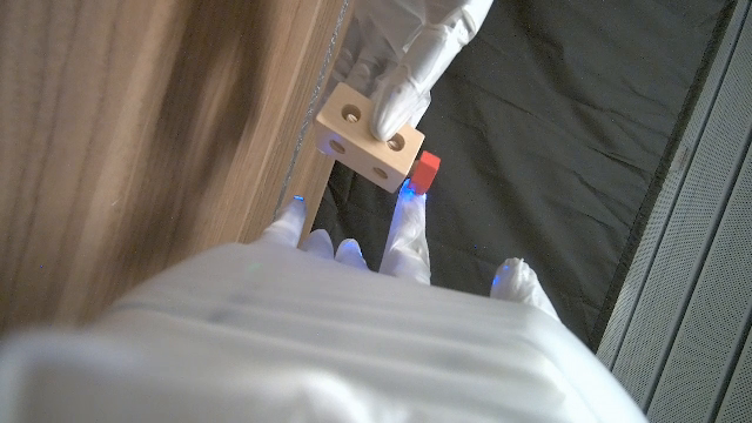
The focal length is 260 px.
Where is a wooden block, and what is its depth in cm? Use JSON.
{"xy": [364, 133], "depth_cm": 15.1}
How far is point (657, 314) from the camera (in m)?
1.175
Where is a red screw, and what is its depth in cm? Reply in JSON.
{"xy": [424, 170], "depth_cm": 14.3}
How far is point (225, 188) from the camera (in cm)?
26.4
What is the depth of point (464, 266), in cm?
68.7
